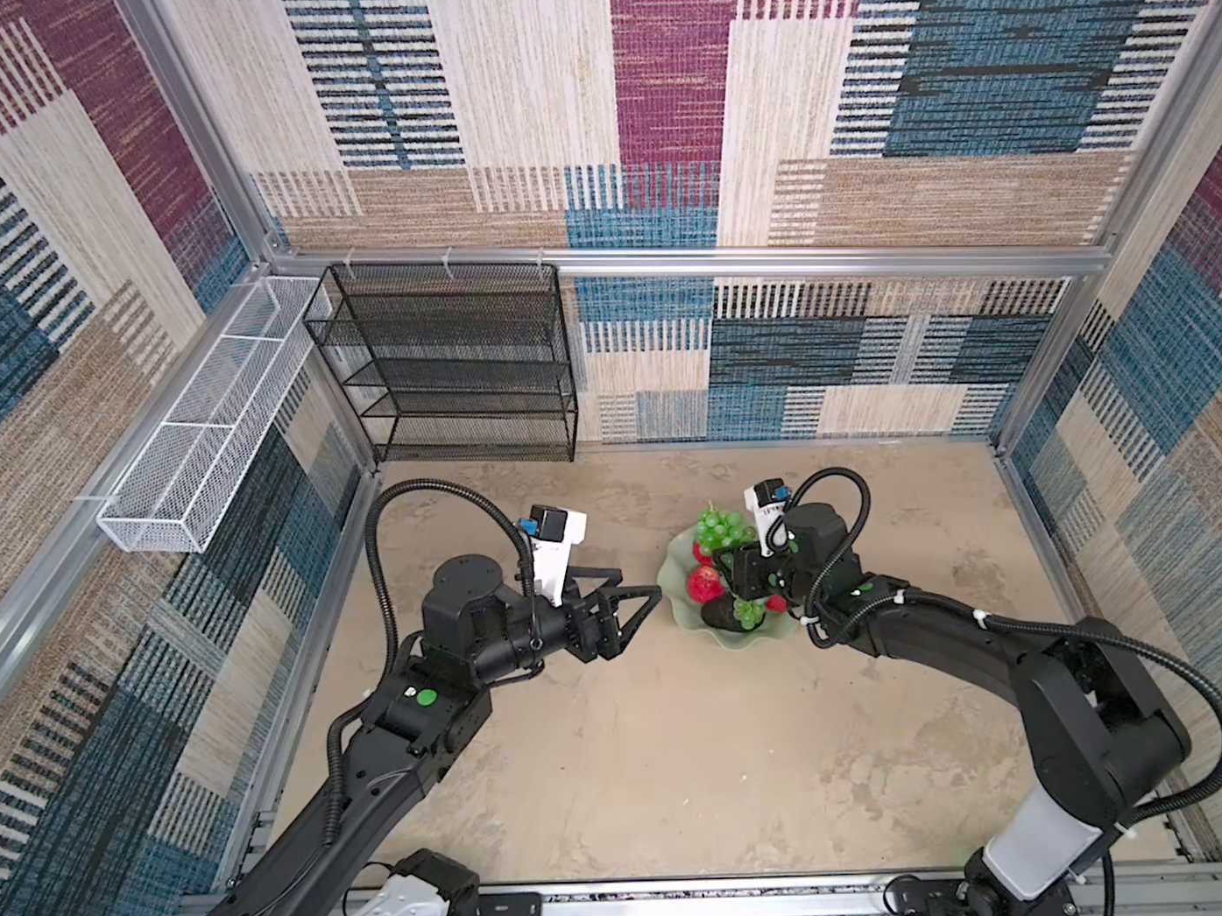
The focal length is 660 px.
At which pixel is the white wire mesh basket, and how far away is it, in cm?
(173, 496), 71.5 cm
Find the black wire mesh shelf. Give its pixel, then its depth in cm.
(427, 361), 112.5 cm
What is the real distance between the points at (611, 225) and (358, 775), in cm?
76.6
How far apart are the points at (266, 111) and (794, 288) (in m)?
0.74
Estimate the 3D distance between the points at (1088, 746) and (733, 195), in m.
0.77
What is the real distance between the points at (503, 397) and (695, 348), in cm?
35.5
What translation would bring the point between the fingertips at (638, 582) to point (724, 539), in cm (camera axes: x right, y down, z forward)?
10.9, -3.8, 18.3
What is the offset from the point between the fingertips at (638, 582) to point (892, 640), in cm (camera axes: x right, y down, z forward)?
25.0, 5.0, -6.1
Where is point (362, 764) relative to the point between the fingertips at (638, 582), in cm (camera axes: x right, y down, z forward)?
-19.8, 11.4, -21.0
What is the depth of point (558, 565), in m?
0.63
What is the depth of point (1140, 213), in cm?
90.8
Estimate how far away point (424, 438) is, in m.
1.25
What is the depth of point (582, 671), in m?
0.95
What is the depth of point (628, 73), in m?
0.78
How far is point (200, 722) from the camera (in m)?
0.81
